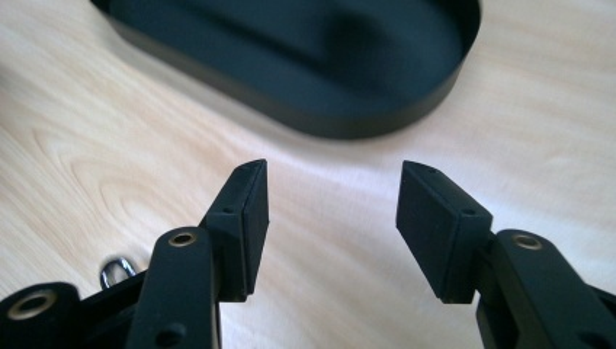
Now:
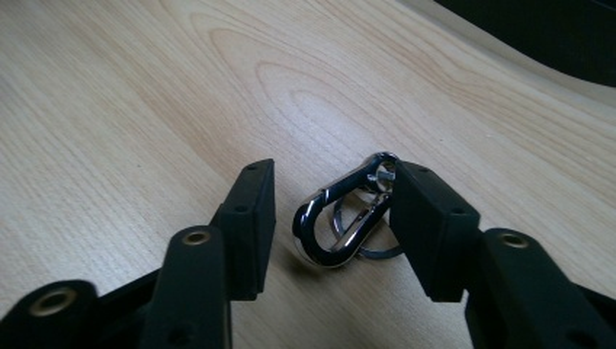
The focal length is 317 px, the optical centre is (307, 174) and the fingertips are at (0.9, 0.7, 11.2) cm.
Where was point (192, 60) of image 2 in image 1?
[60, 188]
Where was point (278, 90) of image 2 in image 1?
[114, 201]
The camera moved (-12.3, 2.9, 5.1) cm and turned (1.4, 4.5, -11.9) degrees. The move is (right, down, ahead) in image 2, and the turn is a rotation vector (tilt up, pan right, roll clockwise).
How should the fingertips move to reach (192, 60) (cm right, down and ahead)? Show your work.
Match in image 1: (60, 188)
Lens distortion: small
Corrected for the turn = (60, 188) rotated by (-1.4, -4.5, 11.9) degrees = (19, 139)
Disparity in x = 19 - 192 = -173 px
Pixels from centre = 19 - 307 = -288 px
Depth = (focal length × move right - pixels from centre × move ahead) / disparity = (317 × (-12.3) - (-288) × 5.1) / (-173) = (-3899.1 - (-1468.8)) / (-173) = -2430.3 / (-173) = 14.0 cm
Right of the camera = (x - centre x) × depth / focal length = (192 - 307) × 14.0 / 317 = -5.1 cm
Down from the camera = (y - centre y) × depth / focal length = (60 - 174) × 14.0 / 317 = -5.0 cm
Offset = (right, down, depth) - fingertips = (-5.1, -5.0, 14.0) - (0.9, 0.7, 11.2) = (-6.0, -5.7, 2.8) cm
Between the fingers? no
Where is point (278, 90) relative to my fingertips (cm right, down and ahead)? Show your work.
Match in image 1: (114, 201)
Lens distortion: small
Corrected for the turn = (114, 201) rotated by (-1.4, -4.5, 11.9) degrees = (76, 165)
Disparity in x = 76 - 278 = -202 px
Pixels from centre = 76 - 307 = -231 px
Depth = (focal length × move right - pixels from centre × move ahead) / disparity = (317 × (-12.3) - (-231) × 5.1) / (-202) = (-3899.1 - (-1178.1)) / (-202) = -2721 / (-202) = 13.5 cm
Right of the camera = (x - centre x) × depth / focal length = (278 - 307) × 13.5 / 317 = -1.2 cm
Down from the camera = (y - centre y) × depth / focal length = (90 - 174) × 13.5 / 317 = -3.6 cm
Offset = (right, down, depth) - fingertips = (-1.2, -3.6, 13.5) - (0.9, 0.7, 11.2) = (-2.1, -4.3, 2.3) cm
Between the fingers? no
